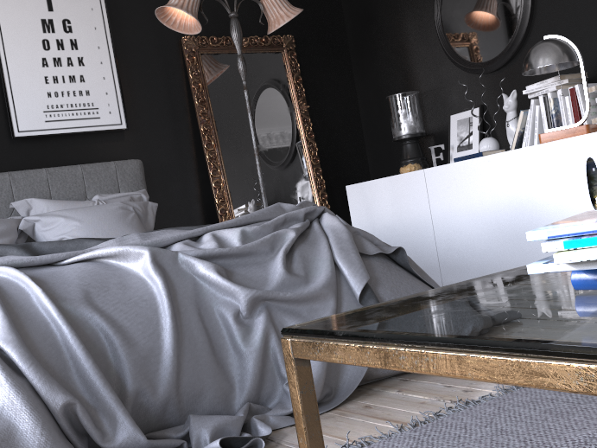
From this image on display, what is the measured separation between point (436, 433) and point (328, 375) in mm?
723

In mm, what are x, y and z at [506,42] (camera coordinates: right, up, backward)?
(1408, 1224, -5128)

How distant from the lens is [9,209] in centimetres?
496

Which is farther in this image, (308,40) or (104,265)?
(308,40)

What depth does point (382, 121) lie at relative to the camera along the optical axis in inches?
253

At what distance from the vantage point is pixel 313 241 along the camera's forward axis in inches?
124

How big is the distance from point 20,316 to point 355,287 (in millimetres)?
1210

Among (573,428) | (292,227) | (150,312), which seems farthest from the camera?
(292,227)

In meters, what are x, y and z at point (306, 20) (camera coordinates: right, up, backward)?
(0.07, 1.71, -6.46)

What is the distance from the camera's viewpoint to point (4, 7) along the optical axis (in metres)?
5.18

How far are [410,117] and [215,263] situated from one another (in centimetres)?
320

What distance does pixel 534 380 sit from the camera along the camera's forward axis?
23.3 inches

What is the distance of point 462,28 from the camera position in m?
5.45

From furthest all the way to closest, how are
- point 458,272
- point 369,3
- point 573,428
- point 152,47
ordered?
point 369,3
point 152,47
point 458,272
point 573,428

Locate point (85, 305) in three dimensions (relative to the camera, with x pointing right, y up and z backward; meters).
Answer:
(-0.71, -0.27, -2.59)

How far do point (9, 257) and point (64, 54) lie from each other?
108 inches

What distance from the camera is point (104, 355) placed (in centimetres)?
254

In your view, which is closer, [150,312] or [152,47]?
[150,312]

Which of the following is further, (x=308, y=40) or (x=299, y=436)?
(x=308, y=40)

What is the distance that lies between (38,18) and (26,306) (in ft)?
10.8

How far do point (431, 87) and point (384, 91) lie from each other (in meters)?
0.57

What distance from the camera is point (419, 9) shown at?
230 inches

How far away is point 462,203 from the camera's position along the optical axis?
190 inches
